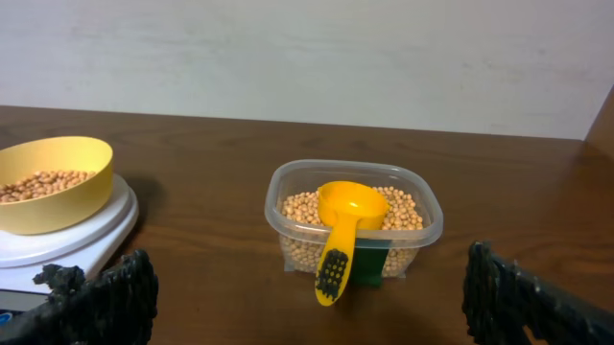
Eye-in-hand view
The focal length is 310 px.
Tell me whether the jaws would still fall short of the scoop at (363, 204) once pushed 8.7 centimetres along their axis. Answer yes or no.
Yes
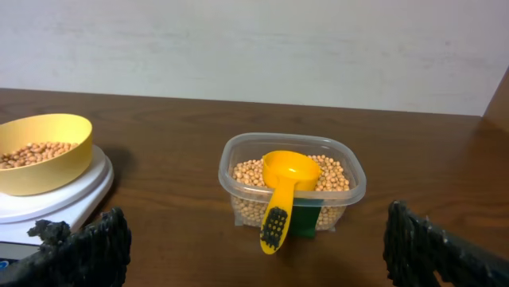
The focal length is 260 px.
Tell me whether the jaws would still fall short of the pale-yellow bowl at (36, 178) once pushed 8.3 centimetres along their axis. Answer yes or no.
Yes
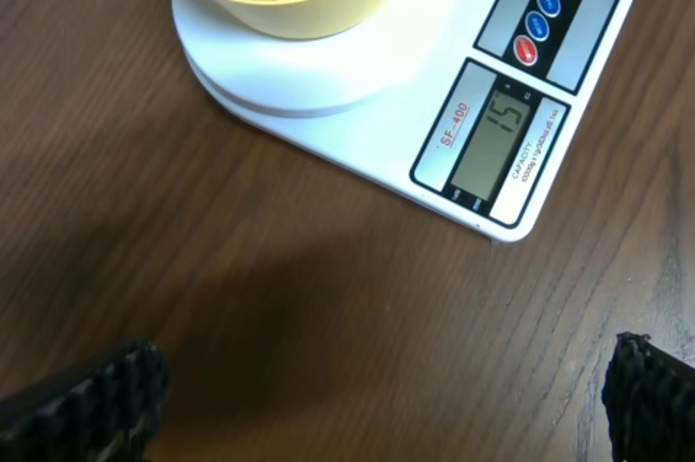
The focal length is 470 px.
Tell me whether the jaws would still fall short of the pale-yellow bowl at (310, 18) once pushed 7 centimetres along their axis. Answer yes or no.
Yes
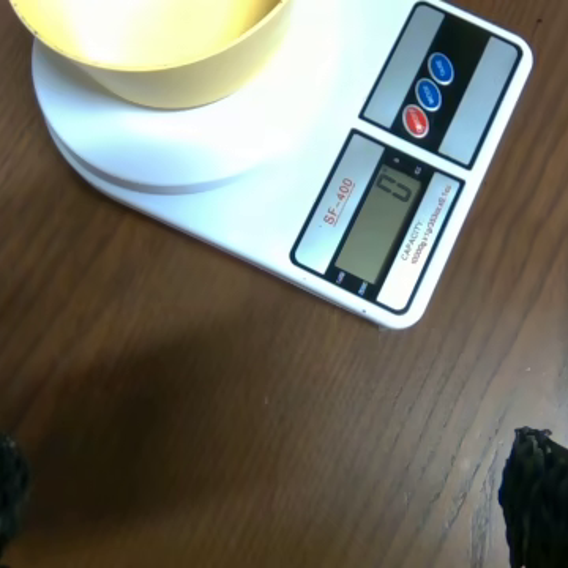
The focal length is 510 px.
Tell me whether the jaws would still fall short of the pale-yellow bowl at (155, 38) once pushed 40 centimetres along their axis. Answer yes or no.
No
